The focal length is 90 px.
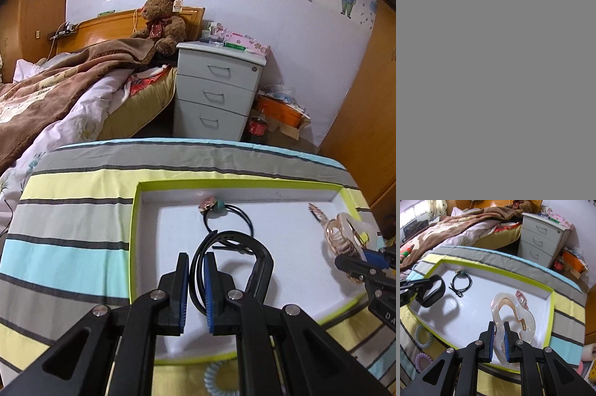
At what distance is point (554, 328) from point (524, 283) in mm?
108

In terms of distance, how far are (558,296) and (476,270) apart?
198 millimetres

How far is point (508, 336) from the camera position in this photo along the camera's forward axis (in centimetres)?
8.3

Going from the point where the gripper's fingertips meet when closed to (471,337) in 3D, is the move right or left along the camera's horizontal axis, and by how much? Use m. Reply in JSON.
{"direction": "left", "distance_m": 0.045}

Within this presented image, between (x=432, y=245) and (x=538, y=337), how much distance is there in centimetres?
68.9

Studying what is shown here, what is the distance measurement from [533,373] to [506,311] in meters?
0.124

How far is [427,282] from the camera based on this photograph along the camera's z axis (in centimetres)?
13.3

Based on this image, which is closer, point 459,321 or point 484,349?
point 484,349

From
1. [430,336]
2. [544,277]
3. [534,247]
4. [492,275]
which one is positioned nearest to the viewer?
[430,336]

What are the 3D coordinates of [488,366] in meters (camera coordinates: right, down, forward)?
(-0.015, 0.108, 0.116)

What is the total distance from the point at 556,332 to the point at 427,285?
0.259 metres

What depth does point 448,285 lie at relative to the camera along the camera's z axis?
7.49 inches

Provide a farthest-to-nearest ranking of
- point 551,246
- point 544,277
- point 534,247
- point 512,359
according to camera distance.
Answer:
point 534,247 > point 551,246 > point 544,277 > point 512,359

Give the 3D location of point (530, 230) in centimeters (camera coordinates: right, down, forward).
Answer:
(29.4, -61.5, 64.0)

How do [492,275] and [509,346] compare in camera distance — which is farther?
[492,275]

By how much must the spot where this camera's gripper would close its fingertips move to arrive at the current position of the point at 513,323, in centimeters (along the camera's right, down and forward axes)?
(2.6, 0.1, 2.6)

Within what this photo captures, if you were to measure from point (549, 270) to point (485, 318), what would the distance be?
0.217 meters

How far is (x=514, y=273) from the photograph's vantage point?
168mm

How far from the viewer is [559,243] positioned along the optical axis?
0.538 meters

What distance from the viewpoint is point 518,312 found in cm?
11.5

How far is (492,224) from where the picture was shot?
612 mm

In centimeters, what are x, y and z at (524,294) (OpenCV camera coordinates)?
(5.4, -0.8, 18.3)

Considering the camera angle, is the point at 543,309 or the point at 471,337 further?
the point at 543,309

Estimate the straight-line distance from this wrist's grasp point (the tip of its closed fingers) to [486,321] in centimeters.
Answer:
3.3

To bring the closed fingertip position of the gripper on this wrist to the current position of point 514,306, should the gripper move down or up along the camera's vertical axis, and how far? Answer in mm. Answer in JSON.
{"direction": "up", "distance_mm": 30}

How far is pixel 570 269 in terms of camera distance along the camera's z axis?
71.7cm

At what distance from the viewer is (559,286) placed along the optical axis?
7.90 inches
